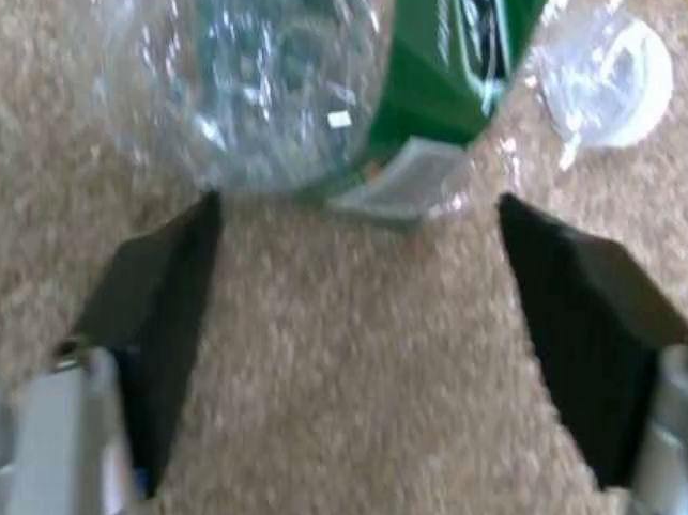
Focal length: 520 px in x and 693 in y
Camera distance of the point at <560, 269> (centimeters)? 10.2 cm.
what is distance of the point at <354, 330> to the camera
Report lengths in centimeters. 13.0 cm.
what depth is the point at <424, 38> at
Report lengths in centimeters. 9.3 cm.
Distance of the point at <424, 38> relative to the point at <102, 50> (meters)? 0.076 m.
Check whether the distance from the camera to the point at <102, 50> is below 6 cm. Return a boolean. False
